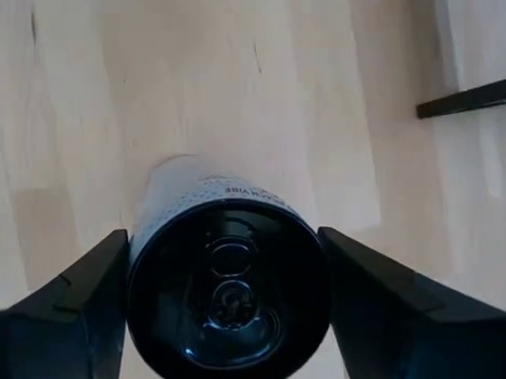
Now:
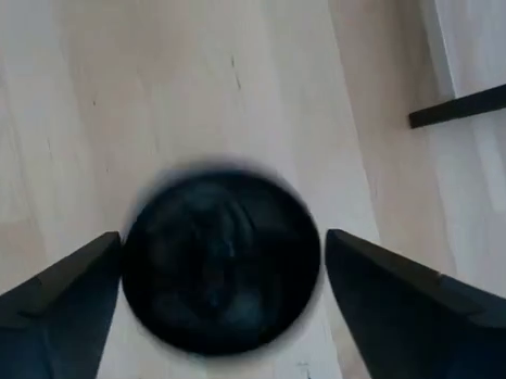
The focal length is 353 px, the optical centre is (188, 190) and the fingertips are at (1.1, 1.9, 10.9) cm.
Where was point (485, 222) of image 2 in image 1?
[482, 209]
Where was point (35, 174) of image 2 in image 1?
[66, 145]
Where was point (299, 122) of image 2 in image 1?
[313, 110]
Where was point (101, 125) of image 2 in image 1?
[128, 103]
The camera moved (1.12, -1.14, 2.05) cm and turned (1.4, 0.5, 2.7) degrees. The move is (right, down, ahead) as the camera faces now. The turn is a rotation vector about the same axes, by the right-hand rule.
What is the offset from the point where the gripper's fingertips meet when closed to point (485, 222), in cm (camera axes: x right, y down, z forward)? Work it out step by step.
Same point in image 1: (482, 209)
Lens distortion: small
Without the rotation = (482, 209) rotated by (-1.4, -0.5, -2.7) degrees = (478, 204)
Parallax in y = 204 - 222 = -18 px
Pixels from centre = 204 - 190 = 14 px
Depth = (focal length * move down - pixels from centre * move ahead) / parallax = (353 * (-1.14) - 14 * 2.05) / (-18) = (-402.42 - 28.7) / (-18) = -431.12 / (-18) = 24.0 cm
Right of the camera ~ 20.5 cm
Down from the camera ~ 2.2 cm
Offset = (right, down, depth) - fingertips = (20.5, 2.2, 24.0) - (1.1, 1.9, 10.9) = (19.4, 0.3, 13.1) cm
Would closing now pinch that exact spot? no
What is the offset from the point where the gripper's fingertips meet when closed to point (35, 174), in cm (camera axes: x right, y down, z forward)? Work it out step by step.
Same point in image 1: (66, 145)
Lens distortion: small
Without the rotation = (66, 145) rotated by (-1.4, -0.5, -2.7) degrees = (61, 159)
Parallax in x = 61 - 35 = 26 px
Pixels from centre = 61 - 188 = -127 px
Depth = (focal length * move right - pixels from centre * move ahead) / parallax = (353 * 1.12 - (-127) * 2.05) / 26 = (395.36 - (-260.35)) / 26 = 655.71 / 26 = 25.2 cm
Right of the camera = (x - centre x) * depth / focal length = (35 - 188) * 25.2 / 353 = -10.9 cm
Down from the camera = (y - centre y) * depth / focal length = (174 - 190) * 25.2 / 353 = -1.1 cm
Offset = (right, down, depth) - fingertips = (-10.9, -1.1, 25.2) - (1.1, 1.9, 10.9) = (-12.0, -3.0, 14.3) cm
Would closing now pinch that exact spot? no
